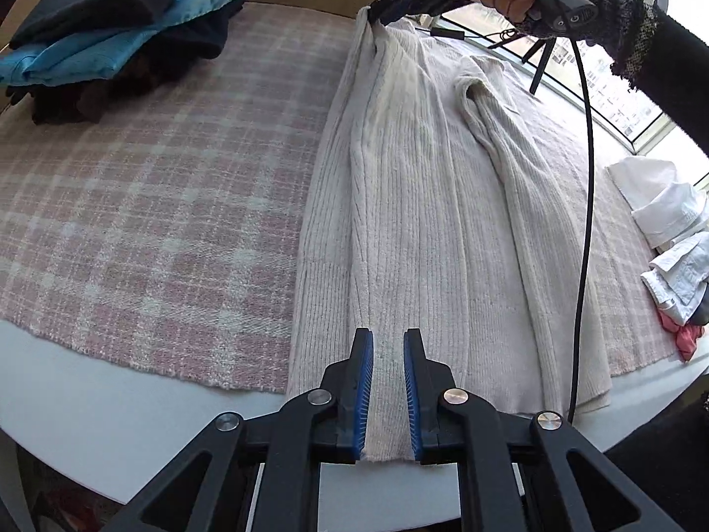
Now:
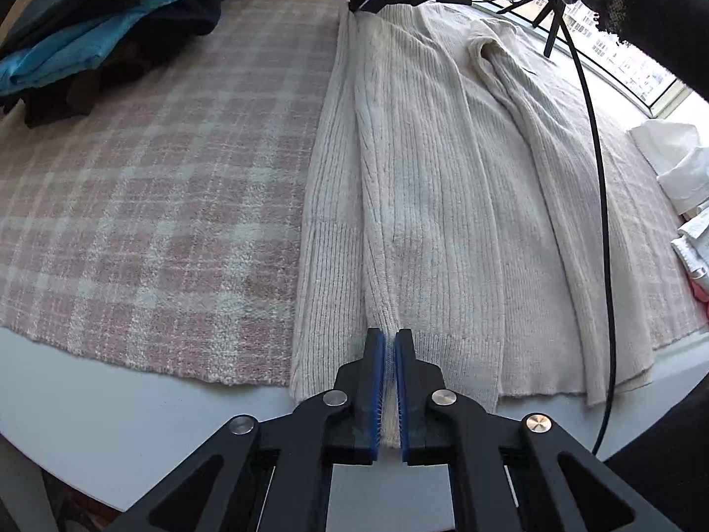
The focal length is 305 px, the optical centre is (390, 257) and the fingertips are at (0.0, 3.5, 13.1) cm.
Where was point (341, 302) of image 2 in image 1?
[328, 333]
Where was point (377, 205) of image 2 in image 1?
[364, 246]
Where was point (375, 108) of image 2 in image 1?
[367, 151]
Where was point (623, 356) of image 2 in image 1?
[582, 381]
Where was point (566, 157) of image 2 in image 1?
[538, 198]
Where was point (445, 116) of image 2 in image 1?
[429, 162]
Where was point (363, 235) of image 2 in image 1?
[350, 273]
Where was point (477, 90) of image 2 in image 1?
[460, 133]
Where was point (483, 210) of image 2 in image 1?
[456, 255]
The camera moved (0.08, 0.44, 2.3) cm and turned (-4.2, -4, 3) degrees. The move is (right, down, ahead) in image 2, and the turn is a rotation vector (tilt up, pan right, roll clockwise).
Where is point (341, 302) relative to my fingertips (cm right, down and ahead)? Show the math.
In image 1: (328, 333)
Lens distortion: too large to triangulate
Estimated depth: about 13.4 cm
Right of the camera = (x - centre x) * depth / focal length = (341 - 390) * 13.4 / 305 = -2.2 cm
Down from the camera = (y - centre y) * depth / focal length = (302 - 257) * 13.4 / 305 = 2.0 cm
From the fingertips = (right, down, depth) - fingertips = (-2.2, 2.0, 13.4) - (0.0, 3.5, 13.1) = (-2.2, -1.5, 0.3) cm
Between the fingers? maybe
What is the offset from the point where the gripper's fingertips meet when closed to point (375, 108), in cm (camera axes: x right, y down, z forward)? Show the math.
In image 1: (367, 151)
Lens distortion: too large to triangulate
Estimated depth: about 18.3 cm
Right of the camera: about -1.0 cm
Down from the camera: about -9.8 cm
From the fingertips = (right, down, depth) - fingertips = (-1.0, -9.8, 18.3) - (0.0, 3.5, 13.1) = (-1.0, -13.3, 5.2) cm
Between the fingers? no
